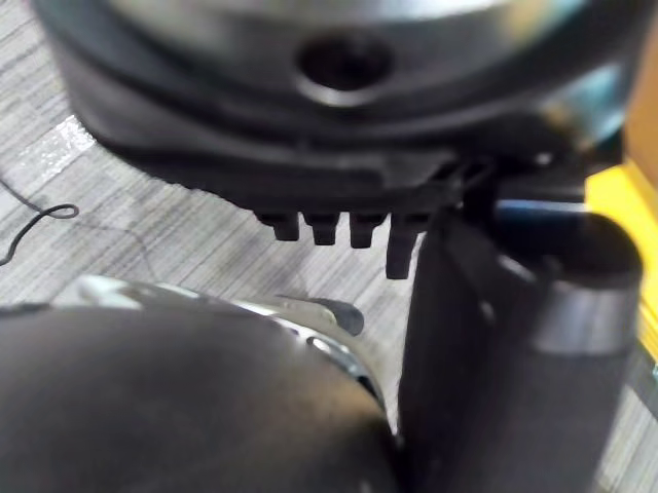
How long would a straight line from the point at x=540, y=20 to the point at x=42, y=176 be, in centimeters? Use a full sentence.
Between the point at x=540, y=20 and the point at x=42, y=176, the distance is 74.9 centimeters.
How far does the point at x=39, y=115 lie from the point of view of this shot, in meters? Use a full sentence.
The point at x=39, y=115 is at a depth of 0.525 meters.
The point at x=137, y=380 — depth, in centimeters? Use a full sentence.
The point at x=137, y=380 has a depth from the camera of 5.6 centimeters.
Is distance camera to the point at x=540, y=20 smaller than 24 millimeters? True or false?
False
